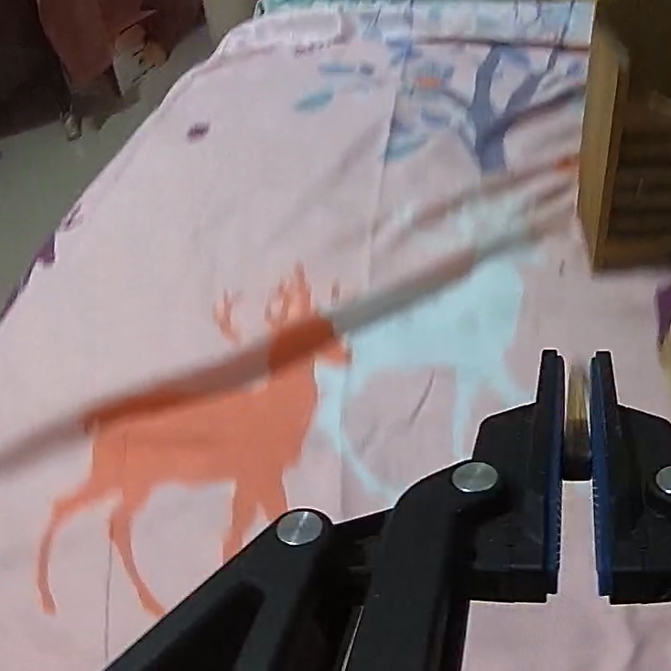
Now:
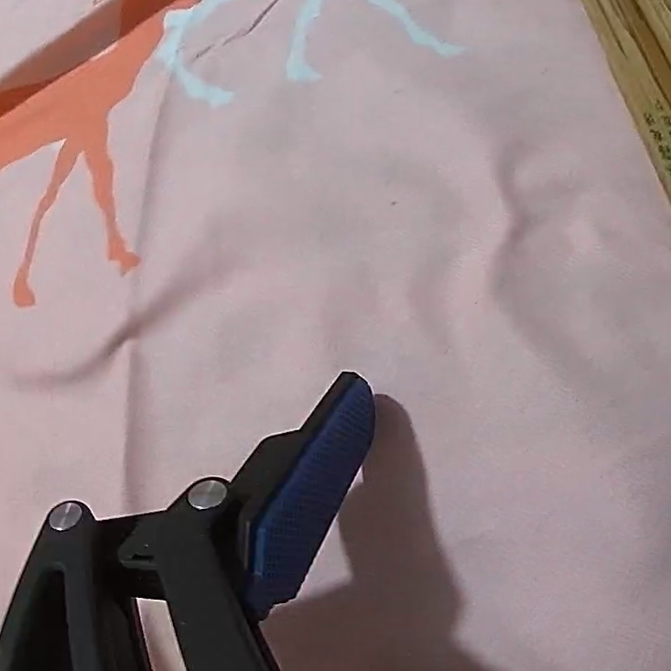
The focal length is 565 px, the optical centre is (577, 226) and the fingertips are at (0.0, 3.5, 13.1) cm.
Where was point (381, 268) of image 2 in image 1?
[549, 670]
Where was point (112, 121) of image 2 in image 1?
[287, 486]
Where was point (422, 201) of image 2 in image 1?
[571, 629]
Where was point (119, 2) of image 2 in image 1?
[270, 342]
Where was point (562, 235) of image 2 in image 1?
[664, 654]
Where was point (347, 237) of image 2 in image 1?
[523, 649]
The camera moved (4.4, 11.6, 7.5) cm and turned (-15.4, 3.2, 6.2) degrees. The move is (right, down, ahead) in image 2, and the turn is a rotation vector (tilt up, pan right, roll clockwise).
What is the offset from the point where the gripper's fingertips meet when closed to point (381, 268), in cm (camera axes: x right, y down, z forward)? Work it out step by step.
In image 1: (549, 670)
Lens distortion: too large to triangulate
Estimated depth ≈ 13.9 cm
Right of the camera ≈ -5.1 cm
Down from the camera ≈ 1.1 cm
From the fingertips = (right, down, depth) − fingertips = (-5.1, 1.1, 13.9) − (0.0, 3.5, 13.1) = (-5.1, -2.4, 0.8) cm
Between the fingers? no
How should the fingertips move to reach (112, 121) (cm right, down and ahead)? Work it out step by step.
In image 1: (287, 486)
Lens distortion: too large to triangulate
Estimated depth ≈ 16.2 cm
Right of the camera ≈ -18.2 cm
Down from the camera ≈ -4.1 cm
From the fingertips = (right, down, depth) − fingertips = (-18.2, -4.1, 16.2) − (0.0, 3.5, 13.1) = (-18.2, -7.6, 3.1) cm
Between the fingers? no
